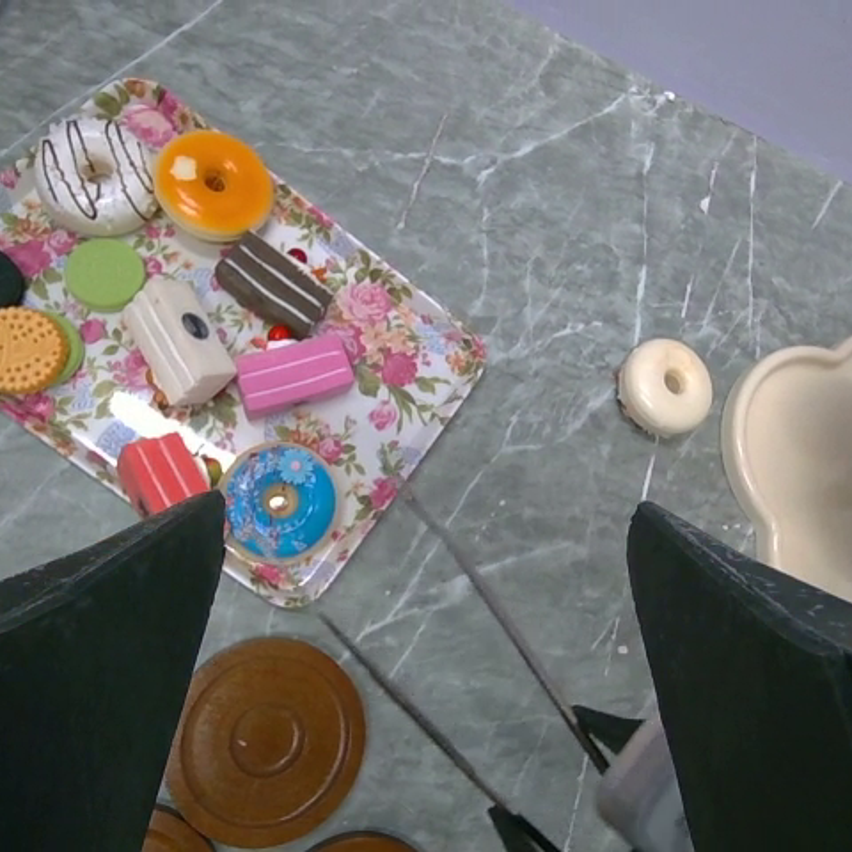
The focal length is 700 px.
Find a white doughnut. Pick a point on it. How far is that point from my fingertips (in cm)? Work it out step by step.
Where the fingertips would meet: pixel (424, 512), depth: about 14.9 cm
White doughnut: pixel (89, 169), depth: about 41.1 cm
Ahead = object depth - fingertip depth = 41.1 - 14.9 = 26.2 cm
Right of the fingertips: about -21.0 cm
Down from the fingertips: about -17.3 cm
Straight-line distance = sqrt(ahead^2 + right^2 + down^2) = sqrt(26.2^2 + (-21.0)^2 + (-17.3)^2) = 37.8 cm
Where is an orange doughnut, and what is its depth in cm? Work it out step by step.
Pixel: (212, 178)
Edges: (185, 133), (239, 235)
Apparent size = sqrt((239 - 185)^2 + (235 - 133)^2) = 115 px
Physical size: about 6.7 cm
Distance from the camera = focal length * physical size / apparent size = 700 * 6.7 / 115 = 40.8 cm
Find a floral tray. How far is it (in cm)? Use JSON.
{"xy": [416, 359], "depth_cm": 46.2}
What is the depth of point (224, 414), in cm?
41.9
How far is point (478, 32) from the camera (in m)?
0.535
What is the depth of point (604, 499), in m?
0.483
